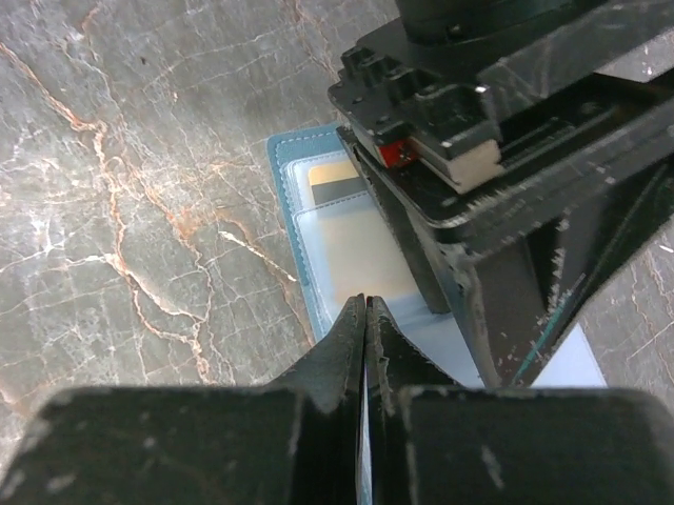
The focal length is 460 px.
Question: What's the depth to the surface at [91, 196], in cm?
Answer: 16.8

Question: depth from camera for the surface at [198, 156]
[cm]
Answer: 17.5

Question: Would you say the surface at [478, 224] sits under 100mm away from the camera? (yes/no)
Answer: yes

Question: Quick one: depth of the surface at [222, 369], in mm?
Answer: 171

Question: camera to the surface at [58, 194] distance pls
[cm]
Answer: 16.7

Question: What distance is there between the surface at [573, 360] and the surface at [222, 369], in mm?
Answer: 146

